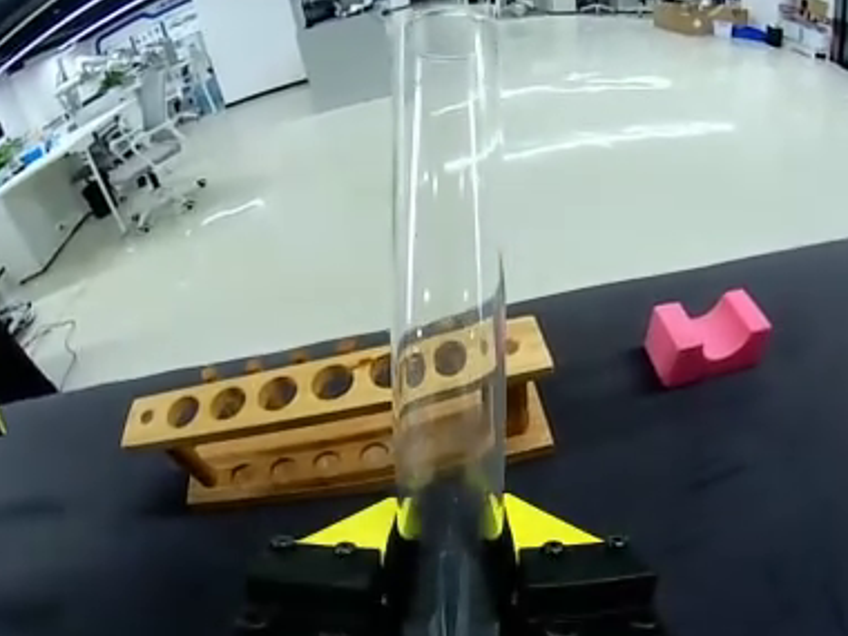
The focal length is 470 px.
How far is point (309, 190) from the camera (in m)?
2.38
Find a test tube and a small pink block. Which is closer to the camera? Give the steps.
Test tube: at (445, 335), depth ≈ 9.7 cm
Small pink block: at (712, 344), depth ≈ 28.8 cm
Comparison: 9.7 < 28.8
Answer: test tube
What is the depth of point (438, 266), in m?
0.10
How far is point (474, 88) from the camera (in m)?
0.10
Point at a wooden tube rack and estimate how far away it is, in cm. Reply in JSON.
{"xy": [326, 411], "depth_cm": 21.2}
